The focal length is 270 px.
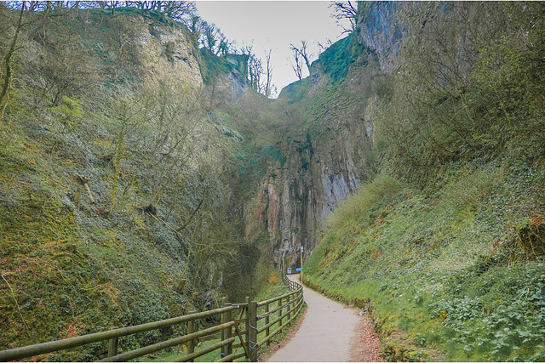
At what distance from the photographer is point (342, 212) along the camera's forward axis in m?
24.6

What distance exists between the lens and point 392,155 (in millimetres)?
22656

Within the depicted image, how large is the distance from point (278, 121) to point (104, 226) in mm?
41028

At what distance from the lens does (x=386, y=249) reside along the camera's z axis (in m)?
14.1

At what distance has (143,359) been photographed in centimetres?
1048

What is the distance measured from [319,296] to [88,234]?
1419 cm

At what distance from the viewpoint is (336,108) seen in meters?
40.9

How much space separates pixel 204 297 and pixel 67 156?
1231cm

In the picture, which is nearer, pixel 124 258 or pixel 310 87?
pixel 124 258

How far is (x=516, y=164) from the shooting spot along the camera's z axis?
918 cm

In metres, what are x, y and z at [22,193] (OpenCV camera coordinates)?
(-10.53, 0.50, 11.48)

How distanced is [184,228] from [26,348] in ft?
65.4

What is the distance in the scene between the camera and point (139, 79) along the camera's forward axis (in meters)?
27.2

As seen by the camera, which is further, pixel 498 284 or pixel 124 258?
pixel 124 258

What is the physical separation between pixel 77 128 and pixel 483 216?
21.9 meters

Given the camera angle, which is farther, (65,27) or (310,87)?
(310,87)

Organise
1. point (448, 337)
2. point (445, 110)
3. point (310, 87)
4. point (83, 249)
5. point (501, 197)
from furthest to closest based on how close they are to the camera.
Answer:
point (310, 87), point (445, 110), point (83, 249), point (501, 197), point (448, 337)

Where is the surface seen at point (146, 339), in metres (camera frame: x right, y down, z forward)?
(-5.21, 6.57, 11.30)

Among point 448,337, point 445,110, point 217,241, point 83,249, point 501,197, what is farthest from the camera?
point 217,241

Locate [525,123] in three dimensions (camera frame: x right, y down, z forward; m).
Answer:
(8.96, -2.05, 9.65)

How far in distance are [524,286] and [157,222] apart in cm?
1864

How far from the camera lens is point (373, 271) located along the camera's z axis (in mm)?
13195

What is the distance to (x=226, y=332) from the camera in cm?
498
